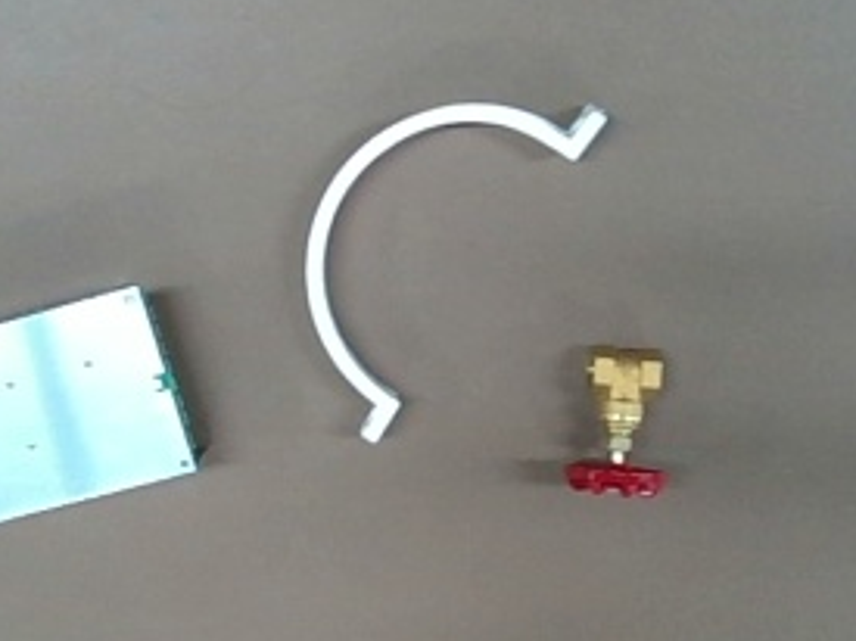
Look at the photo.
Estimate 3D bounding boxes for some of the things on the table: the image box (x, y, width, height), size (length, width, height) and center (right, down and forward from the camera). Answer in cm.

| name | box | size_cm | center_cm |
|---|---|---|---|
| white curved plastic part | [305, 103, 305, 339] | [19.4, 9.3, 2.4] | [-0.8, -4.6, 60.7] |

